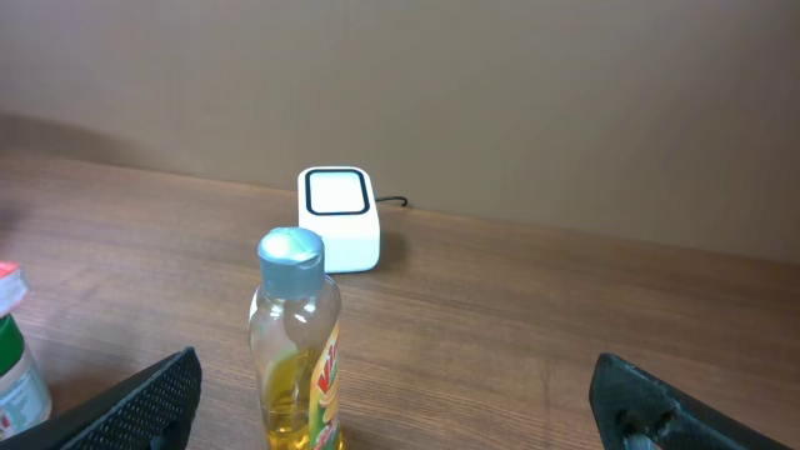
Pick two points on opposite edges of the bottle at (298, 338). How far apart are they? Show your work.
Physical size: about 4.3 cm
Endpoints: (249, 339), (336, 338)
Size in pixels = sqrt((336 - 249)^2 + (339 - 338)^2) = 87 px
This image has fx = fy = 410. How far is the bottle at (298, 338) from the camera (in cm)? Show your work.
Depth = focal length * physical size / size in pixels = 410 * 4.3 / 87 = 20.3 cm
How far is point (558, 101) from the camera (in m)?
0.536
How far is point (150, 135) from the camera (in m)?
0.700
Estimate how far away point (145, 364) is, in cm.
32.5
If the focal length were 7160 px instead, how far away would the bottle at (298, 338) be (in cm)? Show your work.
Depth = focal length * physical size / size in pixels = 7160 * 4.3 / 87 = 353.9 cm
